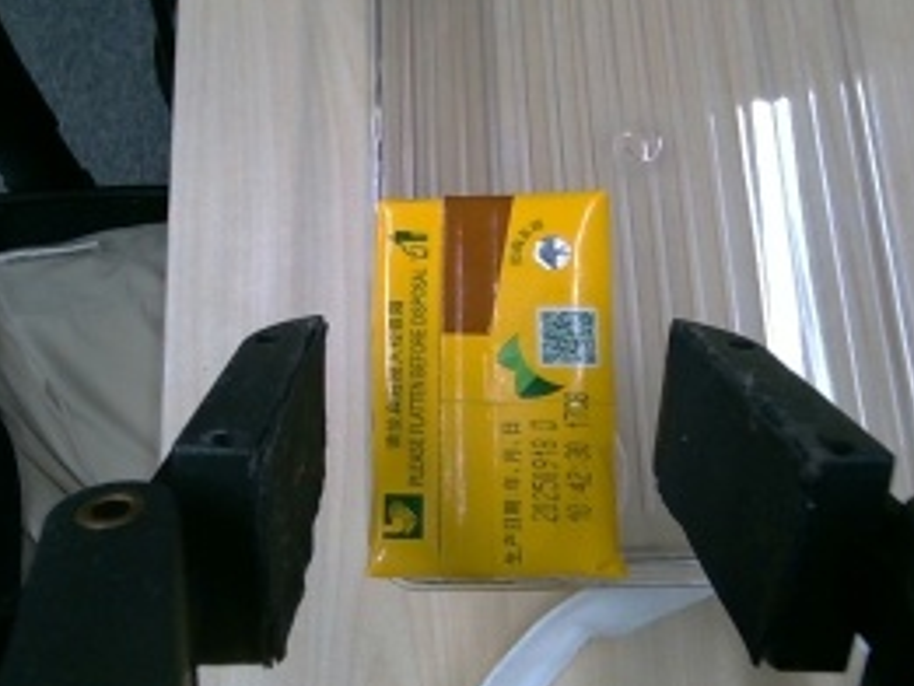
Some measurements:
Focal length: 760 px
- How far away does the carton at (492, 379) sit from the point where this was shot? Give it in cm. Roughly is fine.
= 12
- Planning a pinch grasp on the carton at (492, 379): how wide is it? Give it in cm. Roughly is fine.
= 4
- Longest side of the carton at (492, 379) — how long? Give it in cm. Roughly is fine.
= 6
